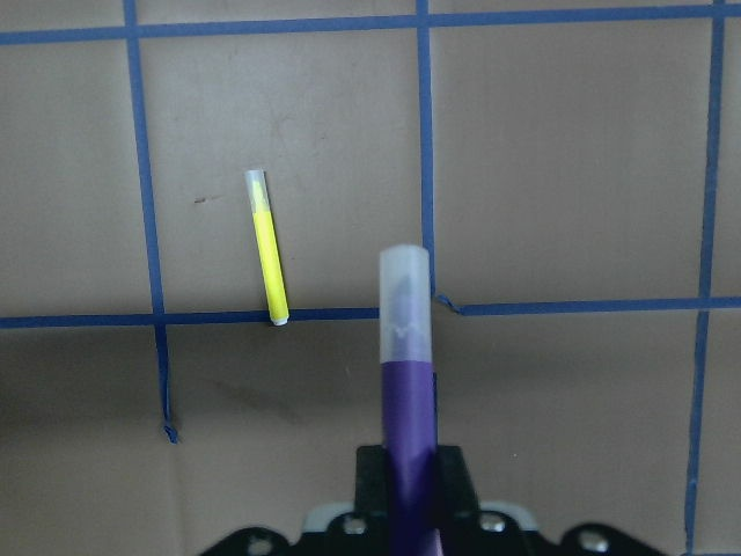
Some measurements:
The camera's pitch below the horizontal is 82 degrees.
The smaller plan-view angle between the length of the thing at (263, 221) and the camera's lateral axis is 81 degrees.
